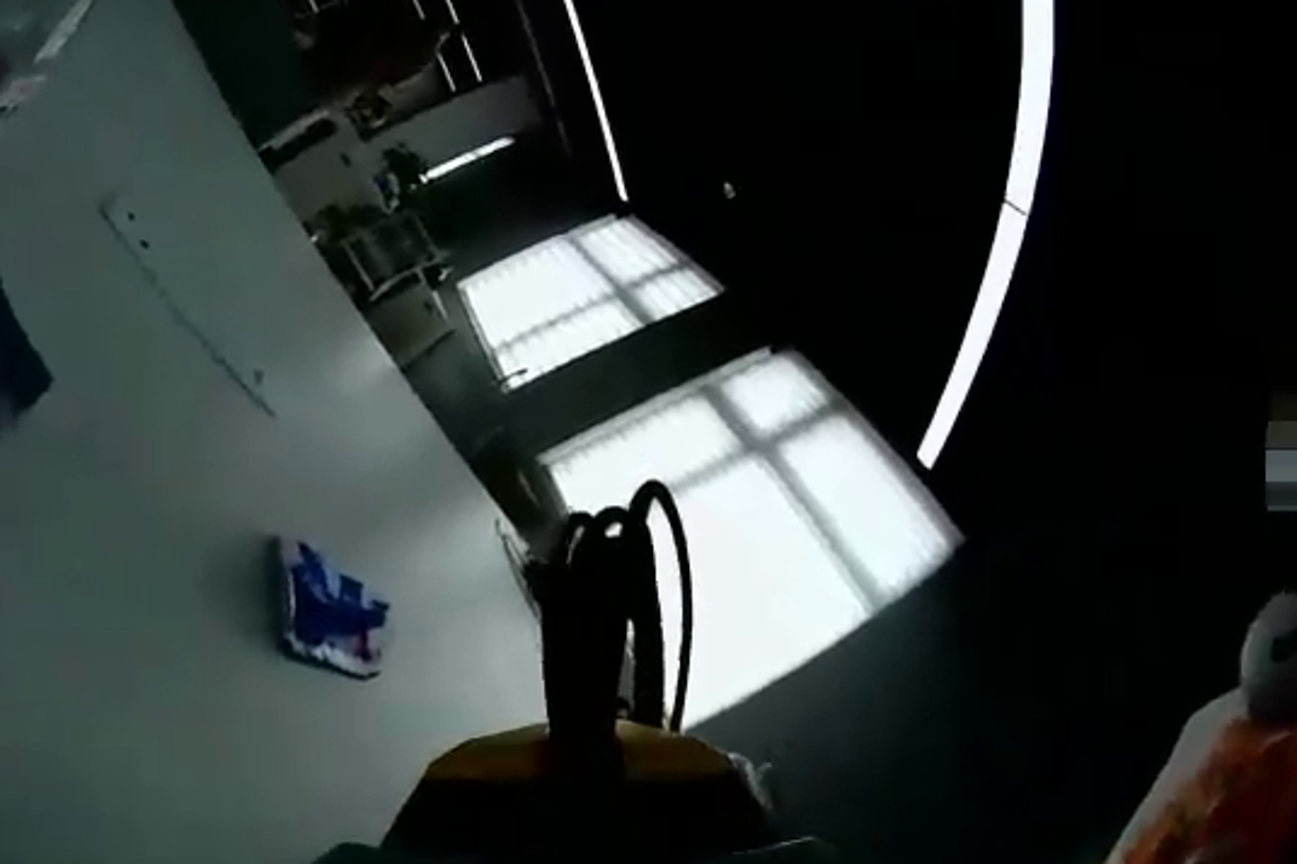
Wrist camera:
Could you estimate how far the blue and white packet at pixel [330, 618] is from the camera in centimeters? About 37.5 centimetres from the camera.
